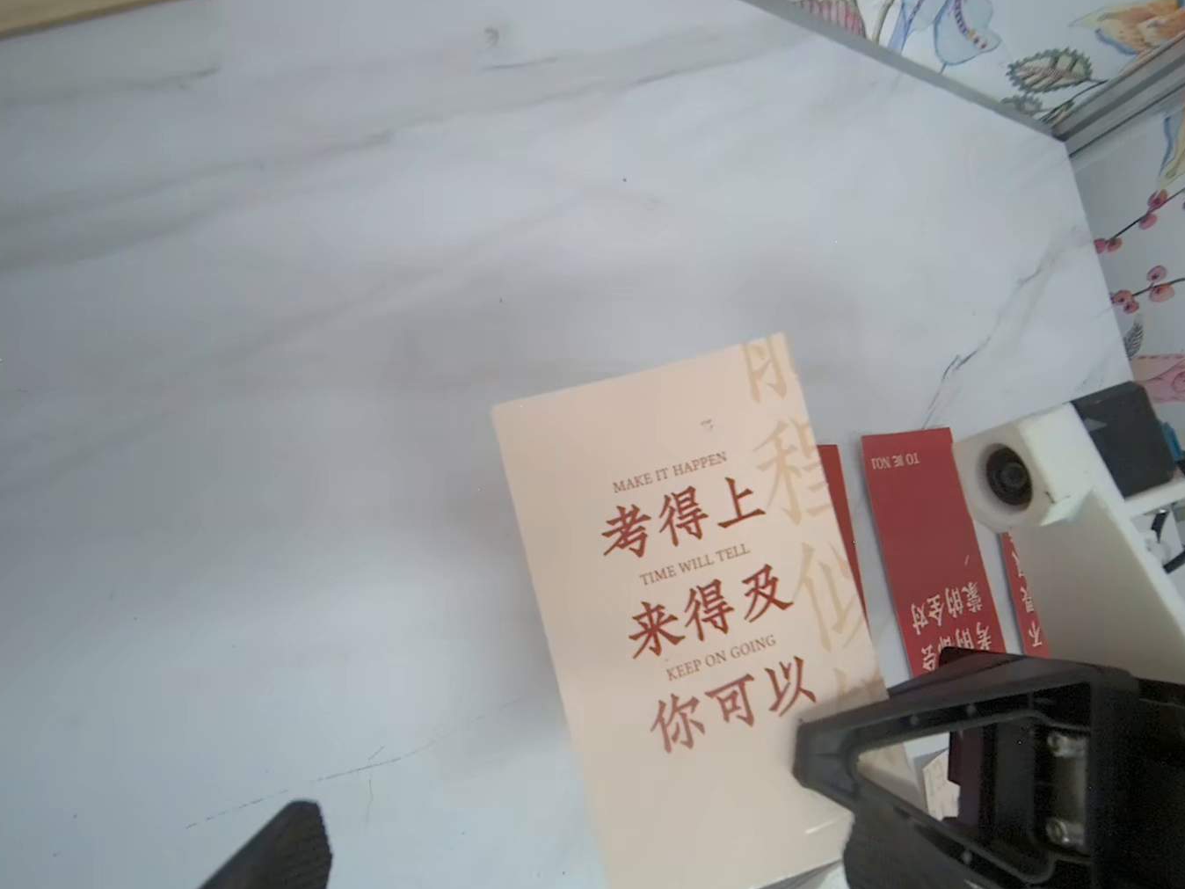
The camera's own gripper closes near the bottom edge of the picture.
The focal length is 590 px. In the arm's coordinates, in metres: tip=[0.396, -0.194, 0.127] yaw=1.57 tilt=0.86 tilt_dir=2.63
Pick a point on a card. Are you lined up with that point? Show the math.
Card: pixel (691, 572)
Where the gripper would land if lowered straight down: (431, 755)
Error right in the image ≈ 0.051 m
Error up in the image ≈ 0.050 m
Image right, in the arm's axes = (cos(yaw), sin(yaw)) = (cos(1.57), sin(1.57)) = (0.001, 1.000)
Image up, in the arm's axes = (-sin(yaw), cos(yaw)) = (-1.000, 0.001)
Move = error right × image right + error up × image up = 0.051 × (0.001, 1.000) + 0.050 × (-1.000, 0.001) = (-0.050, 0.051) m
Goal = tip + move = (0.396, -0.194) + (-0.050, 0.051) = (0.346, -0.143) m
Length of the move = √((-0.050)² + 0.051²) = 0.071 m
Lined up (within 0.02 m)? 0.071 ≥ 0.02, so no
